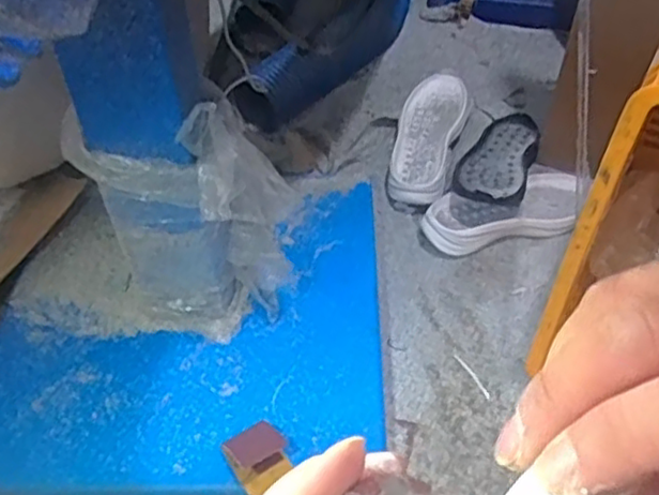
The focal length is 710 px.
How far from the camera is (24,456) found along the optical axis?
0.822m

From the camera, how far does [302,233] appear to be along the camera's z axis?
3.345ft

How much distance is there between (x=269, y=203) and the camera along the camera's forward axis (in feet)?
2.572

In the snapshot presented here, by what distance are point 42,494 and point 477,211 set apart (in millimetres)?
700

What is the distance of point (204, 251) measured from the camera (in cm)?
82.4

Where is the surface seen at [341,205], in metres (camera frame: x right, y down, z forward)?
(0.018, -0.063, 1.057)

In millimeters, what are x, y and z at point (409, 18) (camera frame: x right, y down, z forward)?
(162, -463, 1433)

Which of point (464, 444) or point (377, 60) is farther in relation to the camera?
point (377, 60)

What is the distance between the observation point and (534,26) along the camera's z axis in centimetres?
142.8

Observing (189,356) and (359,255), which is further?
(359,255)

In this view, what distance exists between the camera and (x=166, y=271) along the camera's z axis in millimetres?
849

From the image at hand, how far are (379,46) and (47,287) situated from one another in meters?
0.779

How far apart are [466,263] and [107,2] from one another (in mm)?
643

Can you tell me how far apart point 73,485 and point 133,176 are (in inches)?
14.45

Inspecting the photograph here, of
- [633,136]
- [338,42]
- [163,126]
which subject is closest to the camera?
[633,136]

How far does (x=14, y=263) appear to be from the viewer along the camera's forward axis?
1.001m

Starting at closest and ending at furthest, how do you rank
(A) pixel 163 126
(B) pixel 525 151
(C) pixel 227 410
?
(A) pixel 163 126 < (C) pixel 227 410 < (B) pixel 525 151

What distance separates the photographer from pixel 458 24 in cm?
143.4

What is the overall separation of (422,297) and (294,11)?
69.1 centimetres

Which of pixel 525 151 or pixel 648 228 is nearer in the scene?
pixel 648 228

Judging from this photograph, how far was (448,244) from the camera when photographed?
1.038 metres

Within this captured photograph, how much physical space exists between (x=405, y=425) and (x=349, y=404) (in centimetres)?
8.0

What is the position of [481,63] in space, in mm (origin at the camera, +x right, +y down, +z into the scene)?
(295, -355, 1368)
